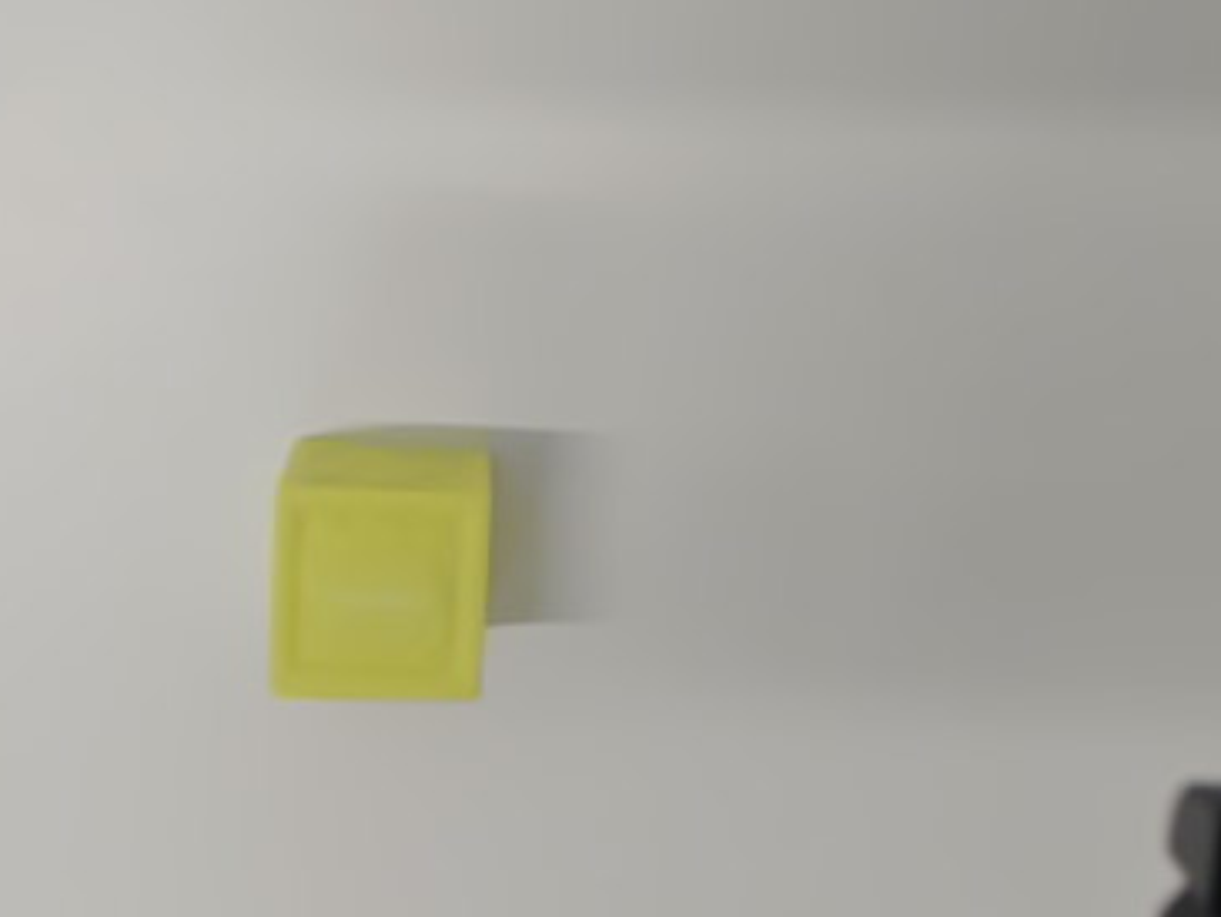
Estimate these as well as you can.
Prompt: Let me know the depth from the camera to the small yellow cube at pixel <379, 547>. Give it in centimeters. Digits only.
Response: 42.2

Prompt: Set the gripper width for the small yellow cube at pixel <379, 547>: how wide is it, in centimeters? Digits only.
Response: 5.3

